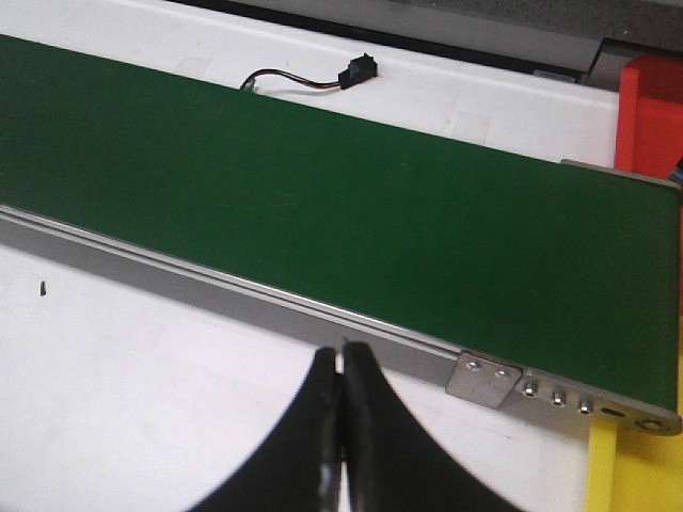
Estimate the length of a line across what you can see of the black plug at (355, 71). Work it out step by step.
Actual size: about 4.0 cm
Edge pixels: (338, 79), (375, 63)
Apparent size = sqrt((375 - 338)^2 + (79 - 63)^2) = 40 px
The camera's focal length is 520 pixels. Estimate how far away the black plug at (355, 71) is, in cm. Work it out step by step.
Distance = focal length * actual size / apparent size = 520 * 4.0 / 40 = 52.0 cm
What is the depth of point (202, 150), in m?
0.371
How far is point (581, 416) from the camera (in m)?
0.333
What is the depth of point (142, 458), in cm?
32.7
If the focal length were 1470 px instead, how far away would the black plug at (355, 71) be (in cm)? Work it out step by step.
Distance = focal length * actual size / apparent size = 1470 * 4.0 / 40 = 147.0 cm
